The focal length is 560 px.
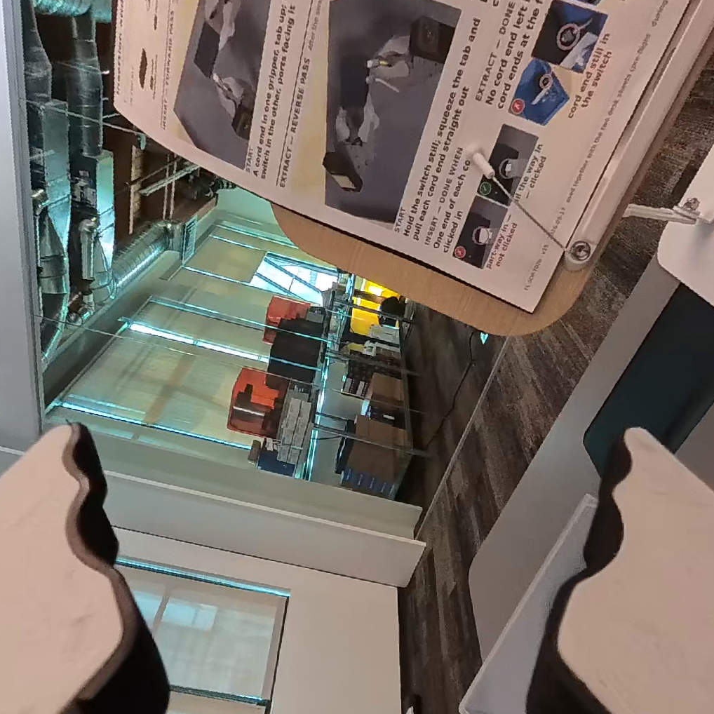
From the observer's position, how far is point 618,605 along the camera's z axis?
0.072 metres

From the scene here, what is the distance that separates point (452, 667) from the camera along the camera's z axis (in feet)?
7.934

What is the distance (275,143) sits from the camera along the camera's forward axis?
1.393 ft

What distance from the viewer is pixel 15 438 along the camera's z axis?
3248 millimetres

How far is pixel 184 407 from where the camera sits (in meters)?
4.832

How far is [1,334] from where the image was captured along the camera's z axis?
9.767ft

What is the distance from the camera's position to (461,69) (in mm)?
371

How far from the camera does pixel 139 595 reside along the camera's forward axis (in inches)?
120.40

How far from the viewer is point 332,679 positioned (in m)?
2.812

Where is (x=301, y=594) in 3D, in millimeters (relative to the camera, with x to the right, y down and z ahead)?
(-342, 1522, 3285)
